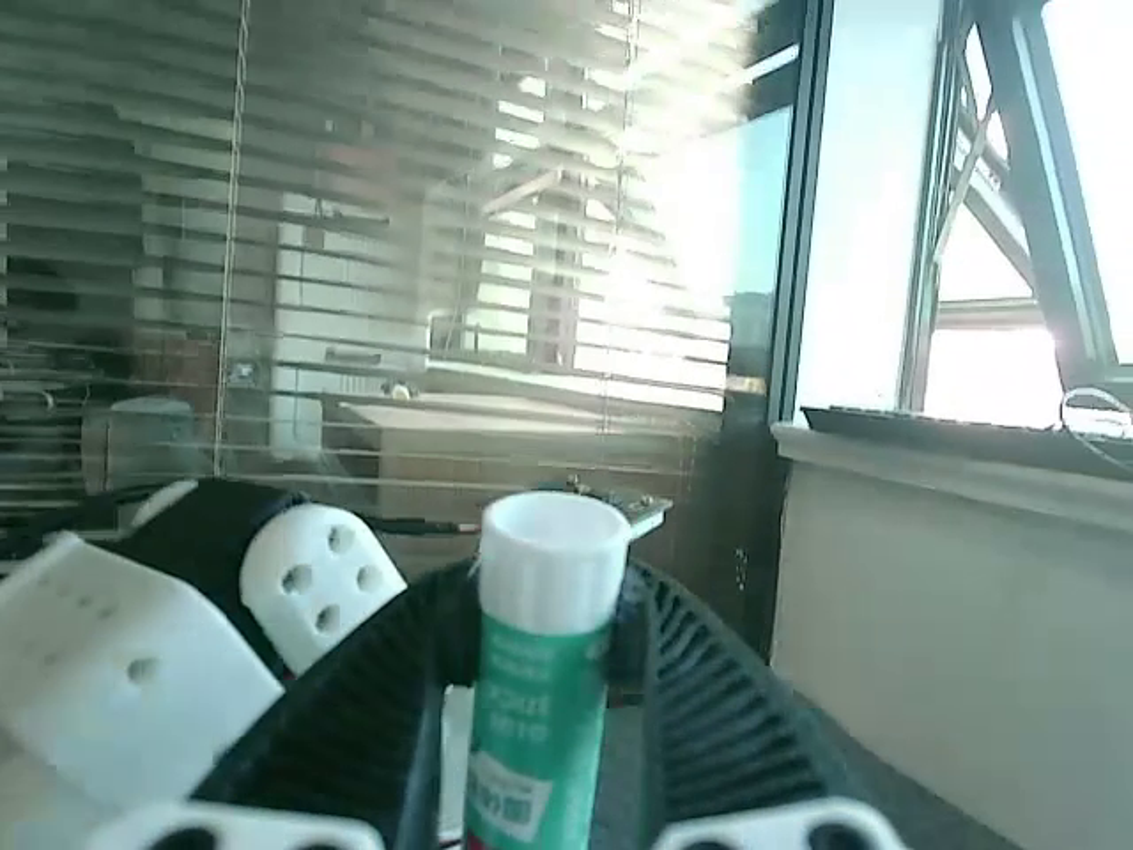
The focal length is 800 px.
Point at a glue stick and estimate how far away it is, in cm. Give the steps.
Pixel: (553, 548)
Edges: (480, 669), (604, 676)
Span in pixels = sqrt((604 - 480)^2 + (676 - 669)^2) = 124 px
Physical span: about 1.8 cm
Distance from the camera = focal length * physical span / span in pixels = 800 * 1.8 / 124 = 11.6 cm
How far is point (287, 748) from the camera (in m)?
0.09
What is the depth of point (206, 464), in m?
0.60
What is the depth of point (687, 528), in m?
0.78
